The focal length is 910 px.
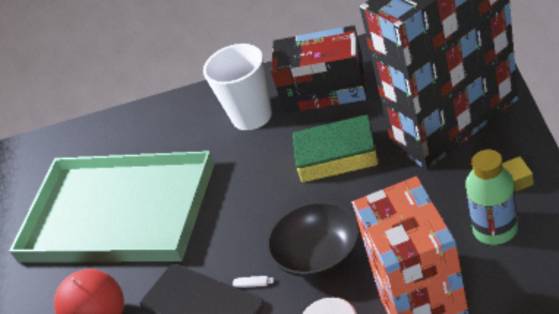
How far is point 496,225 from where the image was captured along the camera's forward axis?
963 mm

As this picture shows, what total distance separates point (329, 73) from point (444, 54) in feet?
0.677

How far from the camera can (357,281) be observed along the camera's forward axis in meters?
0.997

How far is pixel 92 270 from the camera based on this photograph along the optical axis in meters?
1.023

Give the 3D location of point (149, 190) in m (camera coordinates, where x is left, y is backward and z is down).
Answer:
(0.168, -1.189, 0.044)

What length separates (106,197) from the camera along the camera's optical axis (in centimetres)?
120.1

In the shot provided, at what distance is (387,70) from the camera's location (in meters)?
1.026

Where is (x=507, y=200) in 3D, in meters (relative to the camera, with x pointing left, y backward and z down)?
(-0.236, -0.944, 0.045)

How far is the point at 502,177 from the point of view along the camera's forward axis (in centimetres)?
93.4

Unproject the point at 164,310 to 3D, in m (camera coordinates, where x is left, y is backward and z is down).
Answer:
(0.131, -1.028, 0.174)

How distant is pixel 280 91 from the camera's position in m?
1.207

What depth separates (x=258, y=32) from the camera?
2654 millimetres

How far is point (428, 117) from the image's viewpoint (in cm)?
104.5
